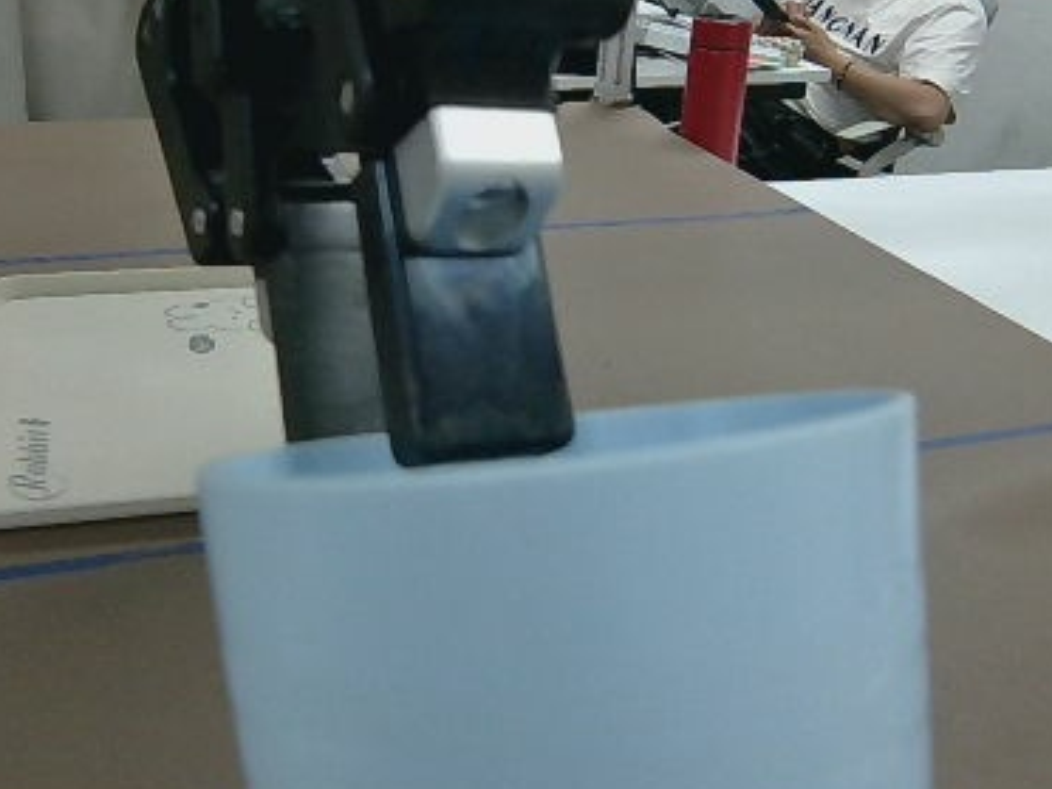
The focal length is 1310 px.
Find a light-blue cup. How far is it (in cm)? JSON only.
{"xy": [609, 674], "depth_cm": 12.2}
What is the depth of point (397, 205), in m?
0.155
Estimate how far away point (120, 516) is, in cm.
63.1
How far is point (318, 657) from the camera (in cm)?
12.9
